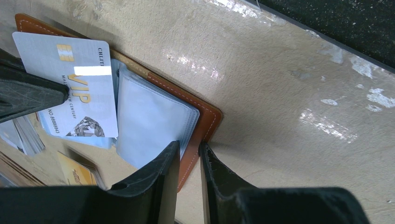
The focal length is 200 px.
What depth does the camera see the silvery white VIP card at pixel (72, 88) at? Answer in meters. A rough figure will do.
0.14 meters from the camera.
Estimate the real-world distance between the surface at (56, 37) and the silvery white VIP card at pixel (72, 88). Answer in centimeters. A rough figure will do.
Straight line: 4 centimeters.
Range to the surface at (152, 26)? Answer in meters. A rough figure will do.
Maybe 0.12 meters.
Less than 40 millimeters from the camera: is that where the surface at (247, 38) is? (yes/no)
No
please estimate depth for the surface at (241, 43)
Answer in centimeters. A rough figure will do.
Close to 11 centimeters.
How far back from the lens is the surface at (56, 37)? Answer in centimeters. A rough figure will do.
About 12 centimeters.
